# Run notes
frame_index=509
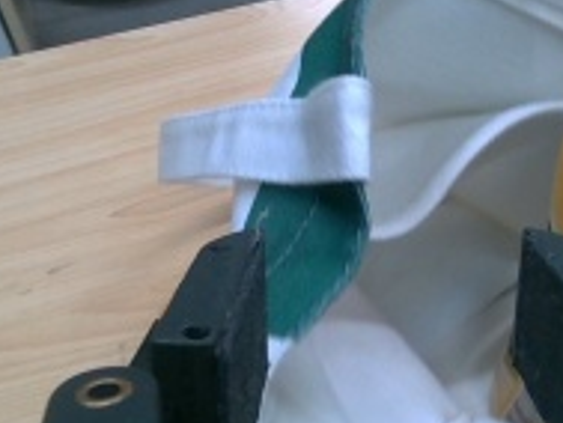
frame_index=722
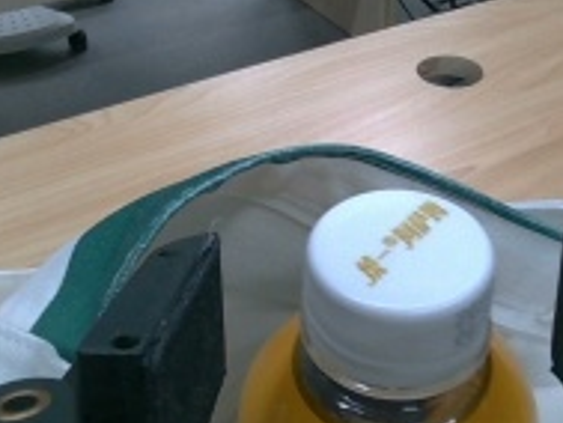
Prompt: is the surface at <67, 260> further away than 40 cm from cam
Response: no

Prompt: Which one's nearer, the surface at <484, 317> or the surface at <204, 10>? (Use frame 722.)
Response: surface at <484, 317>

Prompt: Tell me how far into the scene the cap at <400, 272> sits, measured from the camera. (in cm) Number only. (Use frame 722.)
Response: 9.5

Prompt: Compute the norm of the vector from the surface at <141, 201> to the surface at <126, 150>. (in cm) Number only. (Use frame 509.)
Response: 4.4

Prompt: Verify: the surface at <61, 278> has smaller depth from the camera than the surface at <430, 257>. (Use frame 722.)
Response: no

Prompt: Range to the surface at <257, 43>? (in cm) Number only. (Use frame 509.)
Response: 44.2

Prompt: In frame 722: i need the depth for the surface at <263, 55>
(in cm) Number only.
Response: 181.2

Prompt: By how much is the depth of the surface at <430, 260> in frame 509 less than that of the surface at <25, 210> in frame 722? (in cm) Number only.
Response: 12.3

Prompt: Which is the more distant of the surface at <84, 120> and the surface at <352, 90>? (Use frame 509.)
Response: surface at <84, 120>

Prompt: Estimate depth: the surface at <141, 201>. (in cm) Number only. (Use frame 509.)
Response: 33.3

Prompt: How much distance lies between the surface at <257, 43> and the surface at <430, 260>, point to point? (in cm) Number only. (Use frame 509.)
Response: 23.8

